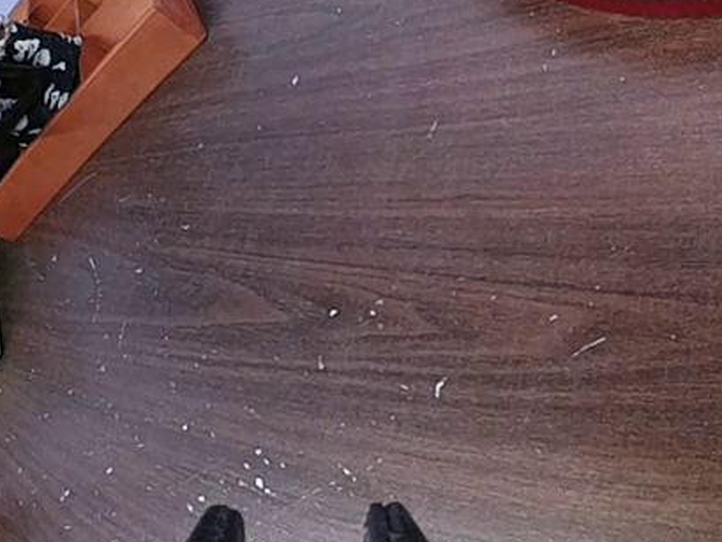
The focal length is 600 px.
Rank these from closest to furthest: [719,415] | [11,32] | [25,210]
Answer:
[719,415] < [11,32] < [25,210]

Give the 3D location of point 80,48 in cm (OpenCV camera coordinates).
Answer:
(-23.0, -18.2, 43.2)

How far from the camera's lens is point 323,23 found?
0.354 meters

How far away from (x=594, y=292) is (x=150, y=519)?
0.852 ft

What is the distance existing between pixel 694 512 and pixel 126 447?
301mm

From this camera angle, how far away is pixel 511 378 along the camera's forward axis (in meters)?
0.232

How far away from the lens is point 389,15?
32.5 cm

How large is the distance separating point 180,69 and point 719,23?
0.366m

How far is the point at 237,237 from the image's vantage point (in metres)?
0.336

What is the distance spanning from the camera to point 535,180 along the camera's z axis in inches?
9.88

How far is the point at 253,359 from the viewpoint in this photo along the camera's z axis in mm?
304

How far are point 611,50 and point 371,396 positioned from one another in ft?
0.623

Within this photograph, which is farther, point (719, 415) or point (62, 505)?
point (62, 505)

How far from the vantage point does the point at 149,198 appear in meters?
0.393

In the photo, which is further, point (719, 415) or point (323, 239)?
point (323, 239)

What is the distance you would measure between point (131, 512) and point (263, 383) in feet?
0.400

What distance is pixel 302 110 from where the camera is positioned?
13.34 inches

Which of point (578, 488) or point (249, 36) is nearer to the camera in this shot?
point (578, 488)

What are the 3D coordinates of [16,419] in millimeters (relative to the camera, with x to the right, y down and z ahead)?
(-266, 123, 408)

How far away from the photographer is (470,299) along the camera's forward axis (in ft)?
0.825

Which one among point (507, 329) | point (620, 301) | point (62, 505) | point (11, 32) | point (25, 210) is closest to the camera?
point (620, 301)

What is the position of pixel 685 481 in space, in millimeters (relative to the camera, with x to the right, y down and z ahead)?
(116, 76, 185)

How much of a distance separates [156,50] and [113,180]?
10.5cm
